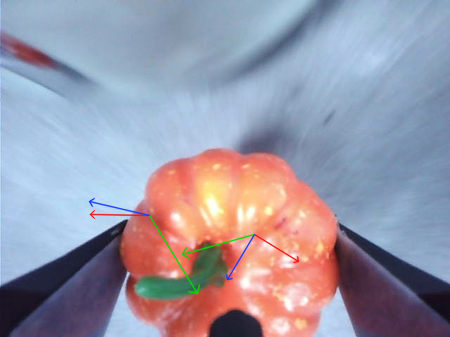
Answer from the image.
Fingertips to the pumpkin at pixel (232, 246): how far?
~0.036 m
